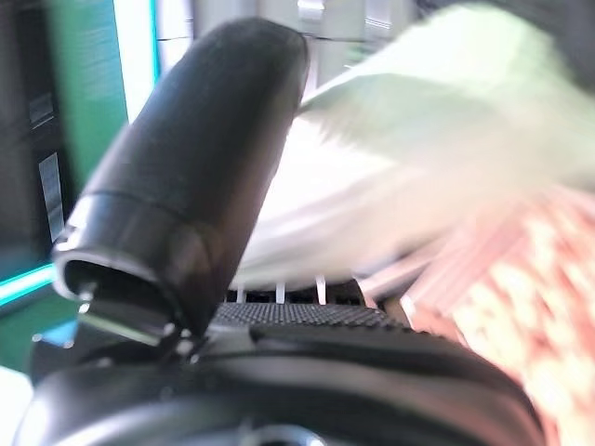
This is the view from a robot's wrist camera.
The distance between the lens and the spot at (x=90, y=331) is 4.9 cm.
